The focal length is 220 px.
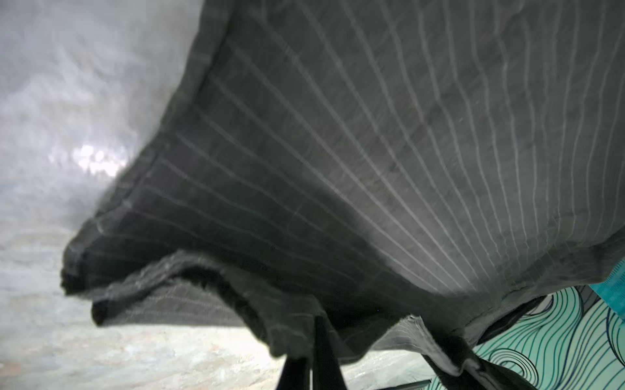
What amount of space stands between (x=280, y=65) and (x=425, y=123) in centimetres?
7.6

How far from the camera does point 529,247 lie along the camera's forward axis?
26.3 cm

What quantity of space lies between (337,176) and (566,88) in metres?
0.142

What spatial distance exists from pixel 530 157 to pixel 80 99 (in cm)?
24.7

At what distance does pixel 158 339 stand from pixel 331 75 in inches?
7.58

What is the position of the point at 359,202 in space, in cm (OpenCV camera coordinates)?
(2.9, 0.1, 12.5)

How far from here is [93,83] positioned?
0.072 meters

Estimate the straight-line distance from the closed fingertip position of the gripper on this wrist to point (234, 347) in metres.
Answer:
0.140

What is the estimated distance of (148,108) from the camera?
0.080 metres

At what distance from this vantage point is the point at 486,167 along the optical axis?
0.478ft

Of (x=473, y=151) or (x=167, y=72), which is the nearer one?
(x=167, y=72)

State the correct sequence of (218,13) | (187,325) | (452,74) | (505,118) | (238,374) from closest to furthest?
(218,13)
(452,74)
(505,118)
(187,325)
(238,374)

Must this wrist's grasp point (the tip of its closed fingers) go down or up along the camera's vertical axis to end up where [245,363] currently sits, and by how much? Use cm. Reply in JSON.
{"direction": "down", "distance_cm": 10.1}

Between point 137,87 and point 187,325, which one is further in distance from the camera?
point 187,325

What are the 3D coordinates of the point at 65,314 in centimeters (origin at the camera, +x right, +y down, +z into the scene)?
(-13.1, 5.8, 11.8)

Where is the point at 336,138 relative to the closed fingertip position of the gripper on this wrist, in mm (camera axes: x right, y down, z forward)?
(14, -77, 4)

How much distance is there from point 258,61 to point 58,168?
0.083m

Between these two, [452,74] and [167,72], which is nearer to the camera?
[167,72]

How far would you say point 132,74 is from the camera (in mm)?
74

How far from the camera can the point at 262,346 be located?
0.212 m

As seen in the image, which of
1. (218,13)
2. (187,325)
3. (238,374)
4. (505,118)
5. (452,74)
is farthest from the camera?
(238,374)

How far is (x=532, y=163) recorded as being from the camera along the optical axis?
0.159 metres

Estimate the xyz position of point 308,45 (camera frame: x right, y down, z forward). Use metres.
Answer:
(0.000, -0.051, 0.077)

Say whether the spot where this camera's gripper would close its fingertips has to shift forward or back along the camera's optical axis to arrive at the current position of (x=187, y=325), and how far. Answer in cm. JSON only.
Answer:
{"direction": "forward", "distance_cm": 6.0}

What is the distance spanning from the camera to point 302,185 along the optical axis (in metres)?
0.107

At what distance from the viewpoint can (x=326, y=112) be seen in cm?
9.0

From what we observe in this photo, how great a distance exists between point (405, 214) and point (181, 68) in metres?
0.139
